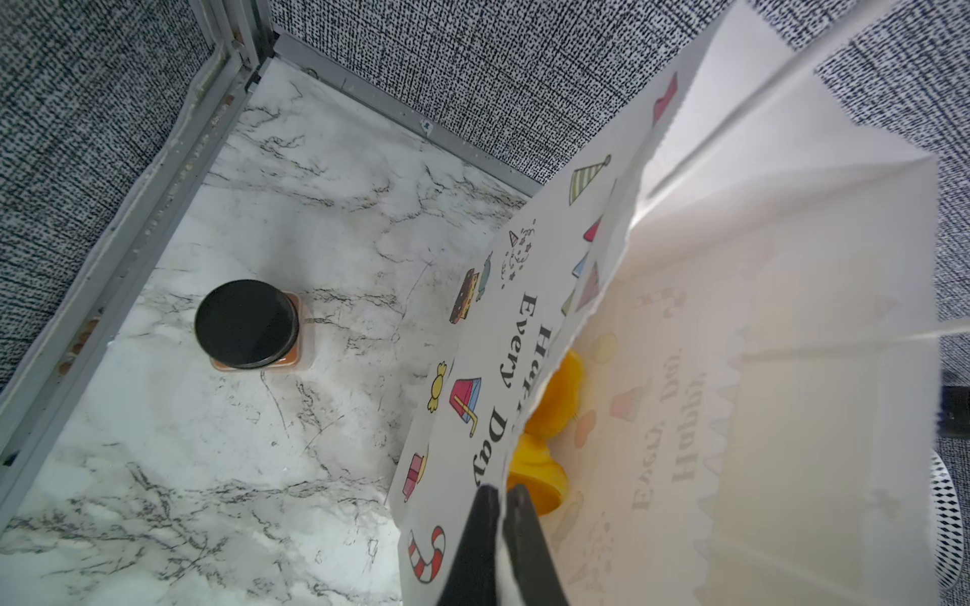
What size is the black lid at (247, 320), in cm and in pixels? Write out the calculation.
Real size ≈ 4.2 cm
Edges: (247, 280), (247, 368)
Size in the image = 368 - 280 = 88 px
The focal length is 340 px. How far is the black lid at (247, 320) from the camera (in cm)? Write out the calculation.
Distance from the camera = focal length · real size / size in the image = 340 · 4.2 / 88 = 16.2 cm
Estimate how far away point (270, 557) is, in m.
0.241
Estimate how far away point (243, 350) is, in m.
0.169
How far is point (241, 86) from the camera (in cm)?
31.8
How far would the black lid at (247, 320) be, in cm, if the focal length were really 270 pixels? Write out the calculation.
Distance from the camera = focal length · real size / size in the image = 270 · 4.2 / 88 = 12.9 cm
